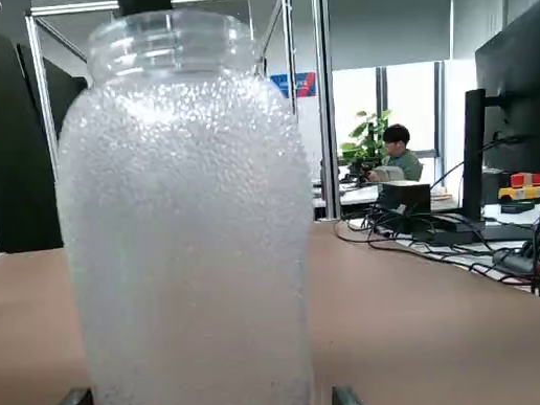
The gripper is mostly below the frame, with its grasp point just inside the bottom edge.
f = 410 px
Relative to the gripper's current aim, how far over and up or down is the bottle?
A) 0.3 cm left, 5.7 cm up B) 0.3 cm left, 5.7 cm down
A
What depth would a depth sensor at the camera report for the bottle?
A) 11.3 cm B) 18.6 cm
A
